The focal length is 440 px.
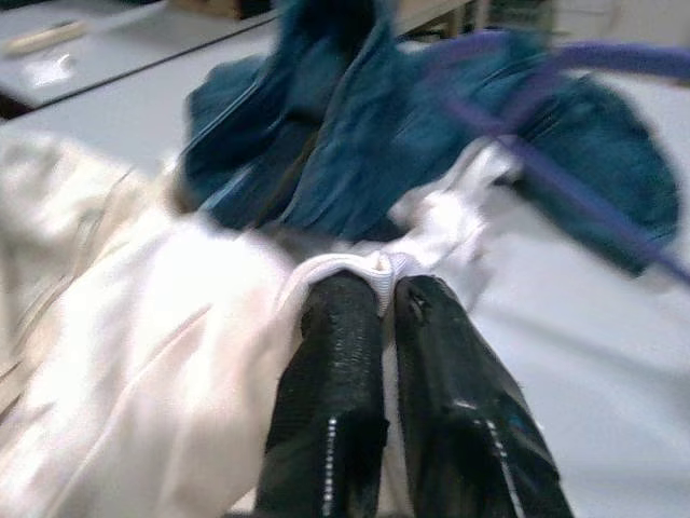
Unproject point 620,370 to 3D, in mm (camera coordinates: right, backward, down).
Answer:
(138, -219, 56)

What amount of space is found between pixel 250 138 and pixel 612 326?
0.220 meters

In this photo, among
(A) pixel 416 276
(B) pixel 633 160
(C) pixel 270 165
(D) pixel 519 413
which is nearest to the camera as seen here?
(D) pixel 519 413

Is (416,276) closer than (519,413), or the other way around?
(519,413)

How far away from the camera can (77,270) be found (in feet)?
0.756

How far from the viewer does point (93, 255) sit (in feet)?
0.770

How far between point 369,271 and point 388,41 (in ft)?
0.594

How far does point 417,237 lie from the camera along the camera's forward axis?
0.255 m

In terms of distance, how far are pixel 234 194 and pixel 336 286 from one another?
148 millimetres

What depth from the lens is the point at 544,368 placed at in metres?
0.224

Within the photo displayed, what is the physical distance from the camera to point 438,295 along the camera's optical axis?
8.1 cm

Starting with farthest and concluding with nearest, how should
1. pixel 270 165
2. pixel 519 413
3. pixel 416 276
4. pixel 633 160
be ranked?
pixel 633 160, pixel 270 165, pixel 416 276, pixel 519 413

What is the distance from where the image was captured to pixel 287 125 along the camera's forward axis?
0.774 ft

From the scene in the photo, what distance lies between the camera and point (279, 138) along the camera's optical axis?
0.236 metres

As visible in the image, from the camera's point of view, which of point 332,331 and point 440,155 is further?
point 440,155

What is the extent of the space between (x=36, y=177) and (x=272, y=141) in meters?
0.133

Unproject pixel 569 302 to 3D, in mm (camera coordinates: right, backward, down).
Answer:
(129, -253, 25)

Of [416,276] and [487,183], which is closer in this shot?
[416,276]

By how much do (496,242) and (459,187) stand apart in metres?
0.044

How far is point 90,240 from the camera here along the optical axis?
236mm

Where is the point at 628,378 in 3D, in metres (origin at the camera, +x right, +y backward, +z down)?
(0.139, -0.216, 0.059)

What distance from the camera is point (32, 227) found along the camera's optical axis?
0.228 metres

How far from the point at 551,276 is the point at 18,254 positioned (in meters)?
0.297
